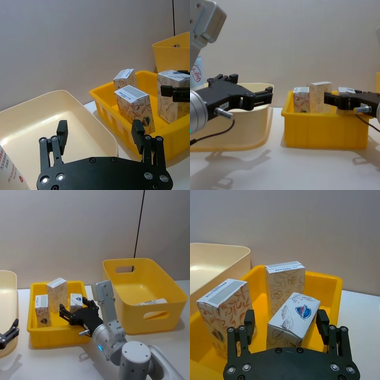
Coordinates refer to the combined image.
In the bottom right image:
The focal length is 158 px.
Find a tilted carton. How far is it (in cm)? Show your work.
Pixel: (294, 317)
Endpoints: (273, 315), (307, 331)
Span in pixels = sqrt((307 - 273)**2 + (331 - 315)**2) = 38 px
True span ~ 3.5 cm
Depth = focal length * true span / span in pixels = 158 * 3.5 / 38 = 14.6 cm
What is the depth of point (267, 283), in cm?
26.1
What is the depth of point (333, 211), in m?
0.32
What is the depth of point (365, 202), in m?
0.29
